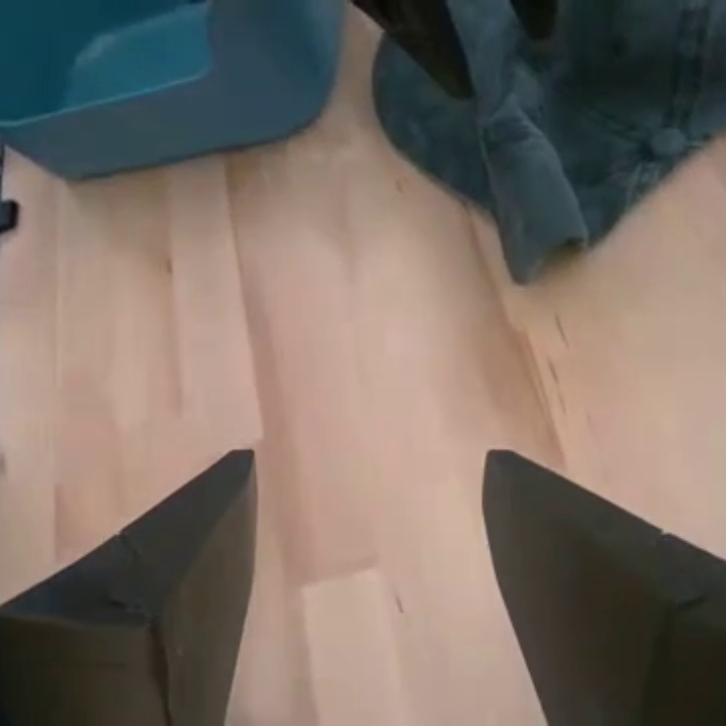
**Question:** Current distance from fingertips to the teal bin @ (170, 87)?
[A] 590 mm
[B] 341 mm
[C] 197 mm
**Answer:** B

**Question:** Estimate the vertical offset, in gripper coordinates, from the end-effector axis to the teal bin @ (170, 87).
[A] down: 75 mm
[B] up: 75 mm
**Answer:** B

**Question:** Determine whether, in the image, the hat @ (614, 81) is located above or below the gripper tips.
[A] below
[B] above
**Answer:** B

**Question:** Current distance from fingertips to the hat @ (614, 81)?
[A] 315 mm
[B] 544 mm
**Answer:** A

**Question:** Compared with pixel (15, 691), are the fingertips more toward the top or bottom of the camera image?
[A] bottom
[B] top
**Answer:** B

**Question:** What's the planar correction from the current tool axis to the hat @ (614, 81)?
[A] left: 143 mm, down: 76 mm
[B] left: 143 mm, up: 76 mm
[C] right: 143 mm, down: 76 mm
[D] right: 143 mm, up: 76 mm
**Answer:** D

